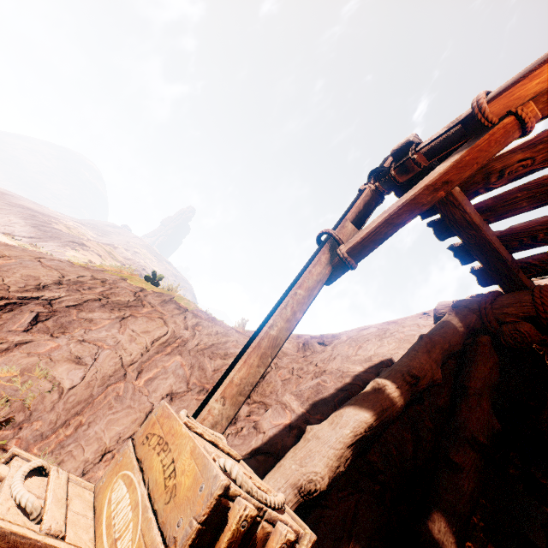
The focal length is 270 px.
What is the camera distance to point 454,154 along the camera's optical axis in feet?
7.94

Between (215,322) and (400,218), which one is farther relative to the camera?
(215,322)

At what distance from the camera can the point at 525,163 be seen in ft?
8.50

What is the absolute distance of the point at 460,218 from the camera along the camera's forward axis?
3180 mm

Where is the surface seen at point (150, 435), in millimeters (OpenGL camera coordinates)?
(-771, -1006, -1708)

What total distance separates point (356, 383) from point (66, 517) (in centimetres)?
270

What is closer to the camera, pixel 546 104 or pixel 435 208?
pixel 546 104

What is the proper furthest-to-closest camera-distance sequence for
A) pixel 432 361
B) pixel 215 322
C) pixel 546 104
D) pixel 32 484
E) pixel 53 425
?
pixel 215 322 > pixel 432 361 > pixel 53 425 > pixel 546 104 > pixel 32 484

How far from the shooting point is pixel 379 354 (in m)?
3.73

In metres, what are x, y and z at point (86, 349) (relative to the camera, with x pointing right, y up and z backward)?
(-2.27, -0.92, -3.33)

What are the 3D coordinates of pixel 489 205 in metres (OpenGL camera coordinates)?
(2.38, 0.75, -3.03)

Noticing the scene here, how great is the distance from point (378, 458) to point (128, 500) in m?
2.35

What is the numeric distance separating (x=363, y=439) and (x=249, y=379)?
3.79ft

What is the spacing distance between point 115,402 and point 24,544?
211 centimetres

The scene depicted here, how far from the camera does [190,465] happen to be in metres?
1.26

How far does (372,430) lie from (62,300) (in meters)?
4.10

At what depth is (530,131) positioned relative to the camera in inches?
84.3

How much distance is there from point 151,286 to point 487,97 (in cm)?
555

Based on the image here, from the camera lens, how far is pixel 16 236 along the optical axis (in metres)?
41.2

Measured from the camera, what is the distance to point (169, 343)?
13.8 feet

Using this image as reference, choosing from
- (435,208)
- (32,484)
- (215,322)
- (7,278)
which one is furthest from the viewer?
(215,322)

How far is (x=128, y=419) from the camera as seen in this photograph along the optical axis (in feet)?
10.1

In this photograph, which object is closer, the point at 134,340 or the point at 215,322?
the point at 134,340
